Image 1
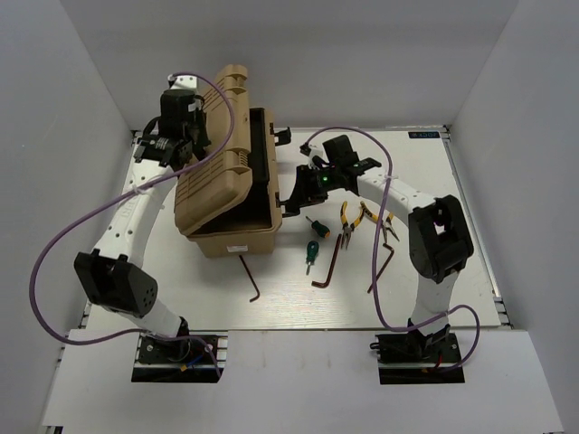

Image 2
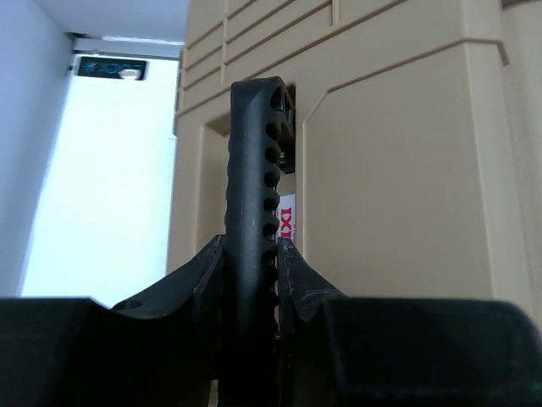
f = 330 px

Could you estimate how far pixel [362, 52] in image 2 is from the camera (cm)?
15.4 cm
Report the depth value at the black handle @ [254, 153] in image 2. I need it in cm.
12.3 cm
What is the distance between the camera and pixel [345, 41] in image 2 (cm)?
16.0 cm
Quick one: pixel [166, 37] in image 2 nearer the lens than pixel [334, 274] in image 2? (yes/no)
no
